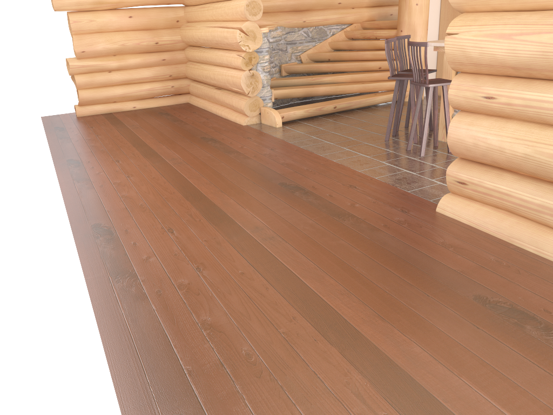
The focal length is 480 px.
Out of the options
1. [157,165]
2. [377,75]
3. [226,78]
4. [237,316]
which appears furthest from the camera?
[377,75]

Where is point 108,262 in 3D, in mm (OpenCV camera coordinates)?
(-1299, 425, 3711)

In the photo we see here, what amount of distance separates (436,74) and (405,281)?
7.47 metres

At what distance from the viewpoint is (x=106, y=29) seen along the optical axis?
9.46 m

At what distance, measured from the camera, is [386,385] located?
7.66 feet

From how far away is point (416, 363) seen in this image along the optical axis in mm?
2463

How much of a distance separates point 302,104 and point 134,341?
24.5ft

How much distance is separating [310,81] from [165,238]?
5.74 meters

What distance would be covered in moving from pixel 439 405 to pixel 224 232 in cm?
235

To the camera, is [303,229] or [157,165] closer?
[303,229]

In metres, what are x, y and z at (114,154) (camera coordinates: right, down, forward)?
(-2.29, -0.74, 6.74)

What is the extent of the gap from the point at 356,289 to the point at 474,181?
1.53 meters

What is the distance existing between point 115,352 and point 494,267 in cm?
253

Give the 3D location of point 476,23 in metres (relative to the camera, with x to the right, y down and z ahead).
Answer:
(1.50, -1.38, 3.60)

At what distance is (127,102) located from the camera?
33.0ft

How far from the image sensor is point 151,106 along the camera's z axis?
1024 cm

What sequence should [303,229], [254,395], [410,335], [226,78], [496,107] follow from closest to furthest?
[254,395], [410,335], [496,107], [303,229], [226,78]

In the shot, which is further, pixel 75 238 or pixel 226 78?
pixel 226 78

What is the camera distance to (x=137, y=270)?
356 centimetres

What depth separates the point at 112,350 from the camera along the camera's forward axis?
270cm

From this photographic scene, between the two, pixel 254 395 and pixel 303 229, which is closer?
pixel 254 395

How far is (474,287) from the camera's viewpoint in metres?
3.09

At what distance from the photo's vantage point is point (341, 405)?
2234mm
